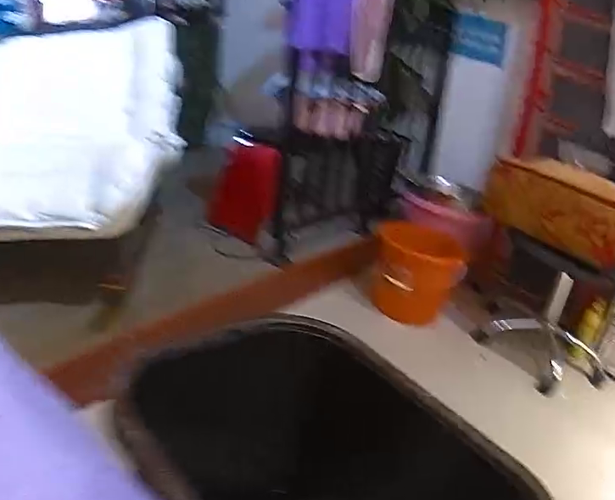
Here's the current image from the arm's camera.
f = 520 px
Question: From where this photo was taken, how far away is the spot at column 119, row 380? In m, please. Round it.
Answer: 0.3 meters

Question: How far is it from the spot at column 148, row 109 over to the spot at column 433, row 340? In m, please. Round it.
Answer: 1.1 meters

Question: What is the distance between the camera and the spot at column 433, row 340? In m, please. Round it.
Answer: 1.6 meters

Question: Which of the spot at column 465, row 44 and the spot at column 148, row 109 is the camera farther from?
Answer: the spot at column 465, row 44

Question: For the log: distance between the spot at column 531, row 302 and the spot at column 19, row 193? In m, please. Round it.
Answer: 1.7 meters

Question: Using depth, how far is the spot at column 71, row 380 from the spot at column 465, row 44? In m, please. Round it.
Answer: 1.9 meters

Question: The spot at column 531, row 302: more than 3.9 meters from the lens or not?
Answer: no

